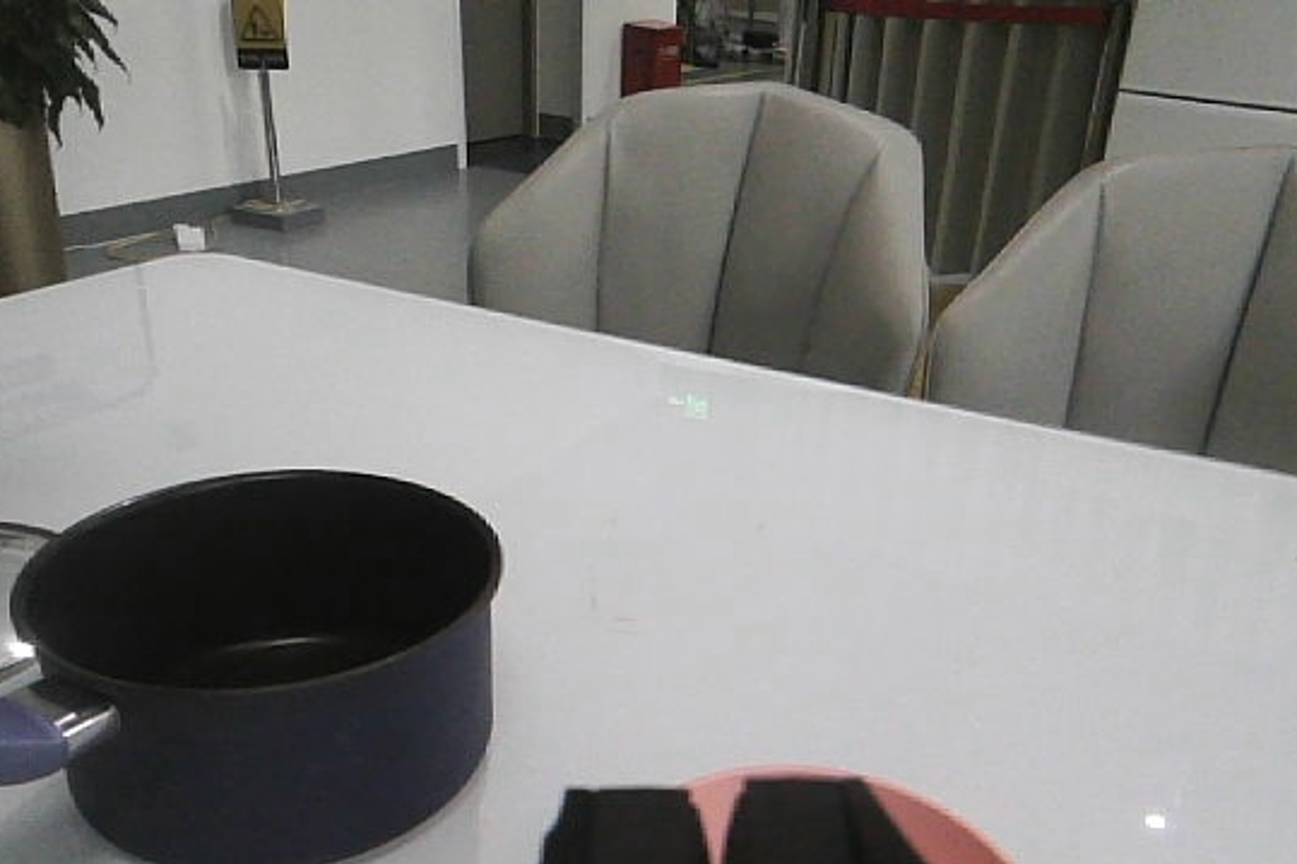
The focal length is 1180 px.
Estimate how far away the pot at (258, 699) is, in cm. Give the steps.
True span ~ 15.1 cm
Edges: (39, 660), (489, 684)
Span in pixels = sqrt((489 - 39)**2 + (684 - 660)**2) = 451 px
Depth = focal length * true span / span in pixels = 1180 * 15.1 / 451 = 39.5 cm
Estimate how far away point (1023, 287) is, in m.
1.07
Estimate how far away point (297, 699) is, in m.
0.38
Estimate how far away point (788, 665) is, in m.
0.57
